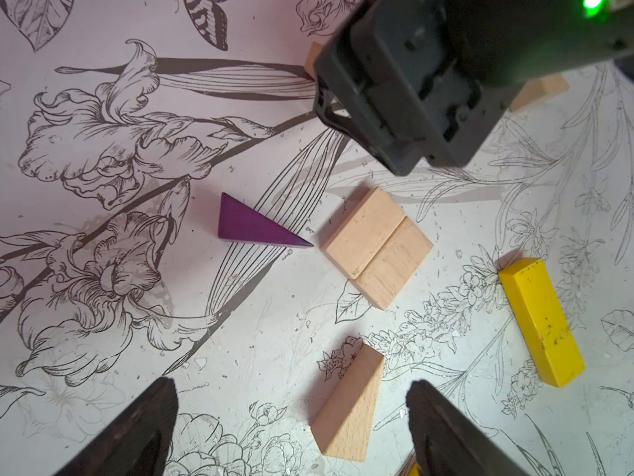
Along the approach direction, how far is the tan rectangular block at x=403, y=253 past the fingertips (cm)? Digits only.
11.4

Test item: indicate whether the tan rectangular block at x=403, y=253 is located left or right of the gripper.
right

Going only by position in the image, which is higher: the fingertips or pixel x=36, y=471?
the fingertips

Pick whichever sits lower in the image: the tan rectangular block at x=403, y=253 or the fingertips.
the fingertips

